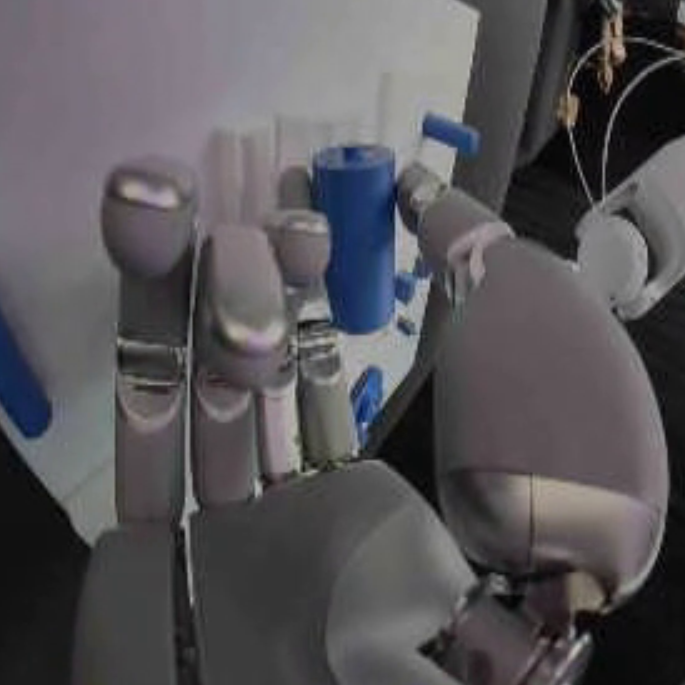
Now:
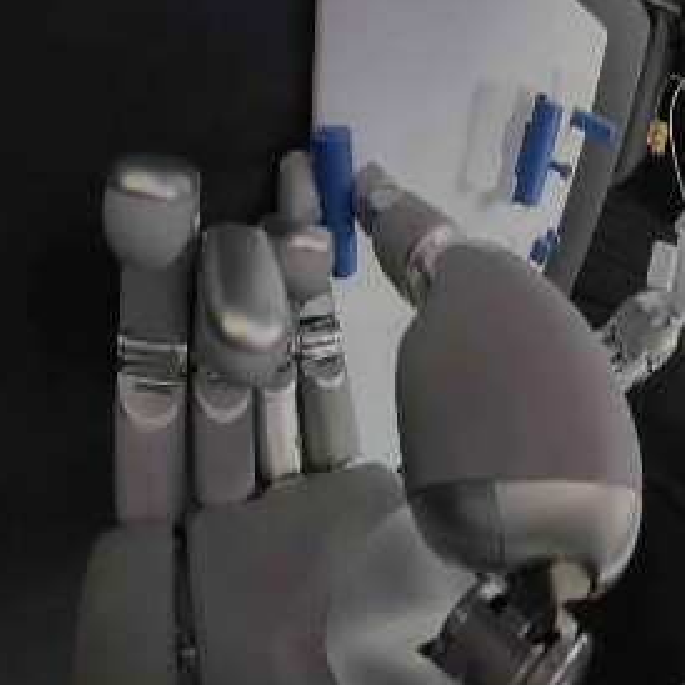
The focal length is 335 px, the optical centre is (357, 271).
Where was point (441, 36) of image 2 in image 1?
[107, 110]
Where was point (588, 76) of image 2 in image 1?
[452, 69]
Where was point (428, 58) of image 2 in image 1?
[91, 152]
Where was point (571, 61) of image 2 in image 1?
[413, 57]
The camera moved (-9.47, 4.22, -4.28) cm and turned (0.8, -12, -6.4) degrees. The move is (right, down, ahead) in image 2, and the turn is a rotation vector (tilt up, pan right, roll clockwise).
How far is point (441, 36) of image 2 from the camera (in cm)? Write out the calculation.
Same point in image 1: (107, 110)
Lens distortion: too large to triangulate
Estimated depth ~ 14.2 cm
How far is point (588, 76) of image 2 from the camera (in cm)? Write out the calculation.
Same point in image 1: (452, 69)
Lens distortion: too large to triangulate
Estimated depth ~ 27.9 cm
